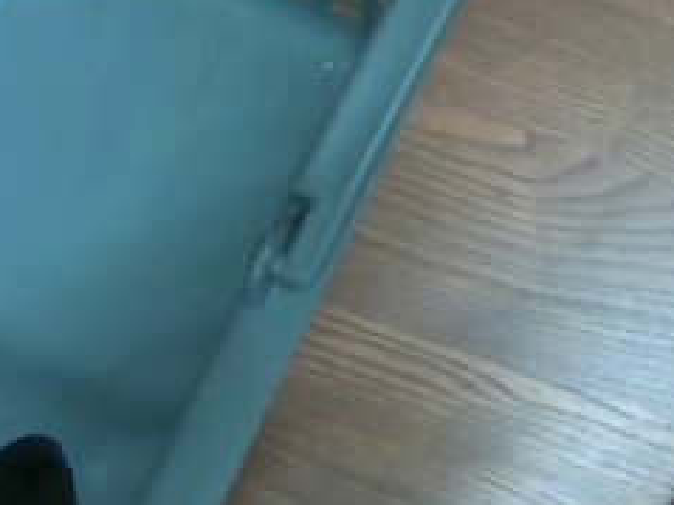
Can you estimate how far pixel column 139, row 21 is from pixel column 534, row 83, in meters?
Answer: 0.214
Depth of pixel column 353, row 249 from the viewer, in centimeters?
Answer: 49.2
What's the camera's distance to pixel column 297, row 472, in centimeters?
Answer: 48.2
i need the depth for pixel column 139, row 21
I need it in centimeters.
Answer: 51.2
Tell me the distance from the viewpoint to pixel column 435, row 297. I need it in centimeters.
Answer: 48.3
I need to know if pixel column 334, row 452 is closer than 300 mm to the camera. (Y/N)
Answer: N
